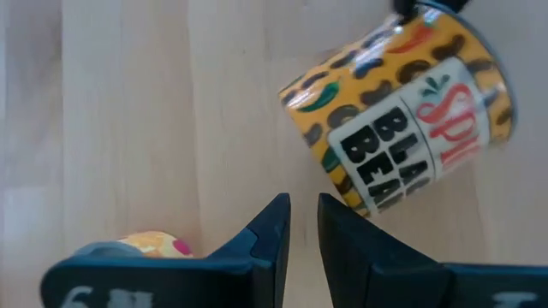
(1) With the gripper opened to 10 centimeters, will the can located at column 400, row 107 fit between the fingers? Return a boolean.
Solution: true
